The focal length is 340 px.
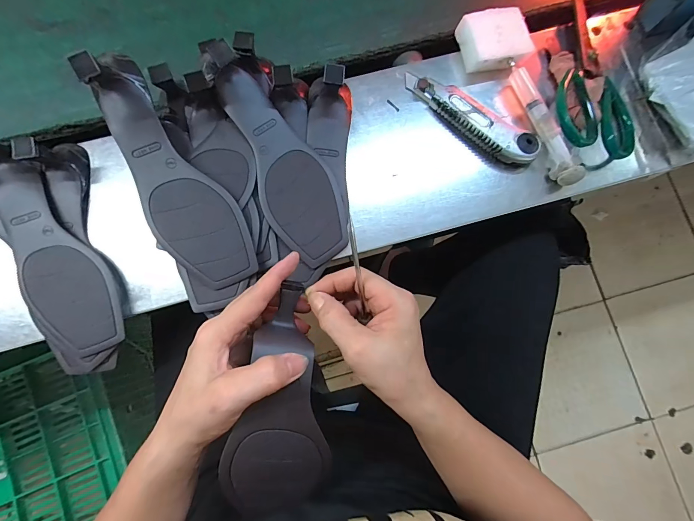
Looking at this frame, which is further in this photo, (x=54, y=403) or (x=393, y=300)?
(x=54, y=403)

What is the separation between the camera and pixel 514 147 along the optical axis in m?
0.353

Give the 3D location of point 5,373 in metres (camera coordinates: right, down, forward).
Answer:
(-0.550, 0.182, 0.546)

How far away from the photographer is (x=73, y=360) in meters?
0.324

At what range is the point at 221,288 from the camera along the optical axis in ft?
1.067

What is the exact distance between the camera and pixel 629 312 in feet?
3.921

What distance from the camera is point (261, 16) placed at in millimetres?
420

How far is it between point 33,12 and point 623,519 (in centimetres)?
187.3

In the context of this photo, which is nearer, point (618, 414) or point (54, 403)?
point (54, 403)

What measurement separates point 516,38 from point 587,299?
1.129m

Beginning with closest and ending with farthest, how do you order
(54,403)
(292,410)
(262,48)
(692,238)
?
(292,410) < (262,48) < (54,403) < (692,238)

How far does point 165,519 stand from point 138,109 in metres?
0.338

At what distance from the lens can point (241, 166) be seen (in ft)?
1.125

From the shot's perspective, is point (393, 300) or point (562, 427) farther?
point (562, 427)

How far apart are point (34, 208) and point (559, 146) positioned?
0.539 m

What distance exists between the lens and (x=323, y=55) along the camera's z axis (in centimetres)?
41.8

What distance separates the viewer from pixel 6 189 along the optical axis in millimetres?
333

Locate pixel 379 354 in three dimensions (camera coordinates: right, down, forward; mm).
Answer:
(23, 68, 245)

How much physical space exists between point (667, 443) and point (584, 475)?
276mm

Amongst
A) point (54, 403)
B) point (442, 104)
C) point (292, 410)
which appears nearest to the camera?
point (292, 410)

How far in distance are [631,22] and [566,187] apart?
231 mm

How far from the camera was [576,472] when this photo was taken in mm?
1168

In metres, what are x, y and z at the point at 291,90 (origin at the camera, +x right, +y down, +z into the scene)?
(-0.057, -0.176, 0.350)
